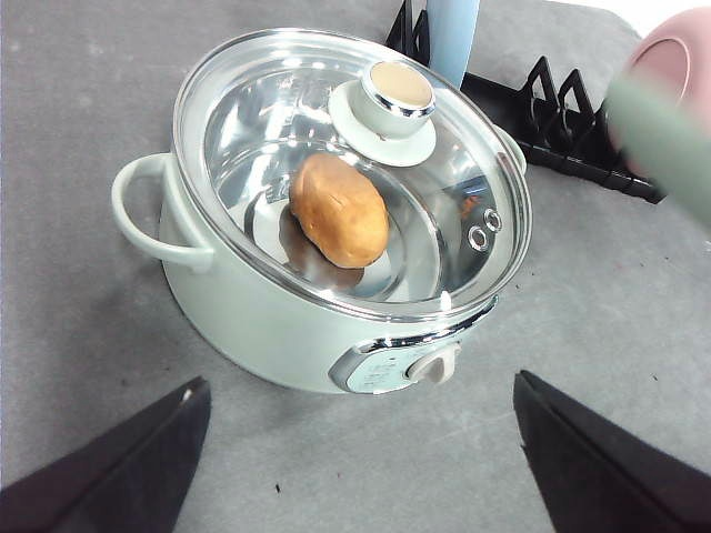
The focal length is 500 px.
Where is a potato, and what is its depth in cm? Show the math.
Location: (339, 210)
Edge pixels: (300, 167), (380, 253)
Size in the image = sqrt((380 - 300)**2 + (253 - 167)**2) = 117 px
True size ~ 8.6 cm
Depth = focal length * true size / size in the image = 500 * 8.6 / 117 = 36.8 cm
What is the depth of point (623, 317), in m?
0.55
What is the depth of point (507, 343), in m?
0.47
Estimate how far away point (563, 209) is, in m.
0.62
